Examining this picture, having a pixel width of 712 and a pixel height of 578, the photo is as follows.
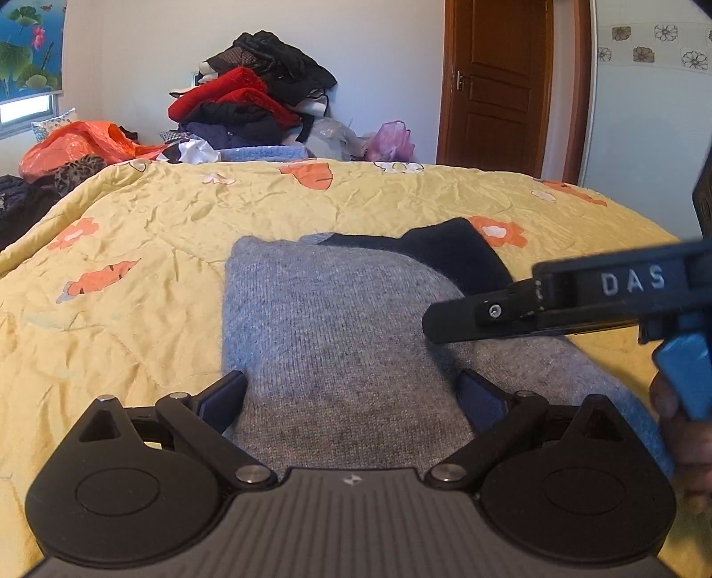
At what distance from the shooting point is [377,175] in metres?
0.55

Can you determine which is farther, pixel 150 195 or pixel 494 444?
pixel 150 195

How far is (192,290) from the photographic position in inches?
9.76

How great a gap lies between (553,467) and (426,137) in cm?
243.6

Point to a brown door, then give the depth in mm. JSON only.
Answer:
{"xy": [499, 85], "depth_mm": 1869}

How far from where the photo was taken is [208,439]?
0.232 feet

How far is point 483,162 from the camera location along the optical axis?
219.5 cm

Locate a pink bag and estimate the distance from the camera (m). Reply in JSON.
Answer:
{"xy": [392, 140], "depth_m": 1.872}

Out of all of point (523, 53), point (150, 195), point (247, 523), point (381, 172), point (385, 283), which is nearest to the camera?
point (247, 523)

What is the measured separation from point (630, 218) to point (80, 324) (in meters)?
0.86

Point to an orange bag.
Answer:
(76, 142)

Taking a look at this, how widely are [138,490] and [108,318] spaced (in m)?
0.22

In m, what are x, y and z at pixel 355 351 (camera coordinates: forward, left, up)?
(0.136, -0.002, -0.023)

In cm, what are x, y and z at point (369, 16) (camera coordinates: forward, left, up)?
(165.5, -12.8, 188.5)

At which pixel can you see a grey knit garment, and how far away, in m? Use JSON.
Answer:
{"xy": [338, 320], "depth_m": 0.149}

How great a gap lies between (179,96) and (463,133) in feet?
6.30

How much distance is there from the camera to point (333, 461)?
103mm

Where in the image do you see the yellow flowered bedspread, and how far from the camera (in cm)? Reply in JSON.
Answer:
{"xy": [156, 249], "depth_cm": 30.3}

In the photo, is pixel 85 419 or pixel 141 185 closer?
pixel 85 419

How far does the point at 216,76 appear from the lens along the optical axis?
1.47 m

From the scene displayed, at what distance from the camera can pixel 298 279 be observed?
17.4 cm

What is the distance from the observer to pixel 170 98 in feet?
6.23
